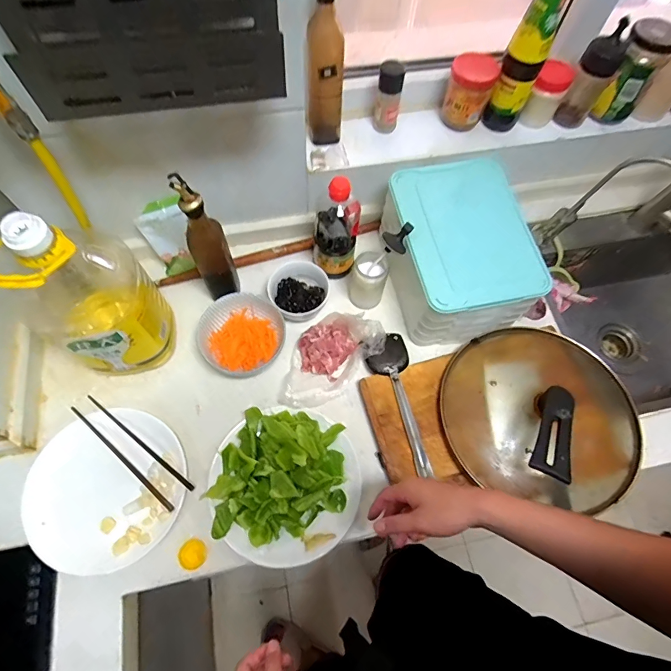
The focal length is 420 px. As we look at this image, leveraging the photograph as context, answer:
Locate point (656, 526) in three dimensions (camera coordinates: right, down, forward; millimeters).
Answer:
(1157, 688, 1510)

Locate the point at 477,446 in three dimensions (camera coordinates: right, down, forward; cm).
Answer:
(23.0, 18.0, 67.6)

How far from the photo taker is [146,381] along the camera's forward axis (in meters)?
0.748

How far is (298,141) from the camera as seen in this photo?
0.688 metres

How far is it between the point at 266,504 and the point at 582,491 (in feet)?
1.595

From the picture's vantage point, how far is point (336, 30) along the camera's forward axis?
62.2 centimetres

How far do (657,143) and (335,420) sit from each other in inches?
34.31

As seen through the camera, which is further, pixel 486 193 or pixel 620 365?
pixel 620 365

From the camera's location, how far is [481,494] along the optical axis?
0.481 meters

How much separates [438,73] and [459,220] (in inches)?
12.26

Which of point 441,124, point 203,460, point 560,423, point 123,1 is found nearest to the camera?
point 123,1

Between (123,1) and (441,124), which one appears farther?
(441,124)

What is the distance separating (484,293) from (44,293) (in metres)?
0.741

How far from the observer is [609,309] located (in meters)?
1.109

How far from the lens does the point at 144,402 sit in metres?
0.722

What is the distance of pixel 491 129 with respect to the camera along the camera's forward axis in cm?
82.9

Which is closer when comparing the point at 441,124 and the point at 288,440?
the point at 288,440

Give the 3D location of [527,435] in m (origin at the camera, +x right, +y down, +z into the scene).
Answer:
(0.307, 0.160, 0.669)

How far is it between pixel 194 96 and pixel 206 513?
583 millimetres

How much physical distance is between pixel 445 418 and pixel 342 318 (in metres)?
0.254

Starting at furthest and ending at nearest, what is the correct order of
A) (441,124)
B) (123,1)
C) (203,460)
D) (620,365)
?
(620,365) → (441,124) → (203,460) → (123,1)

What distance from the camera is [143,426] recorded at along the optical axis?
704mm

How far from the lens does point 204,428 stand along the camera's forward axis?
0.727 metres
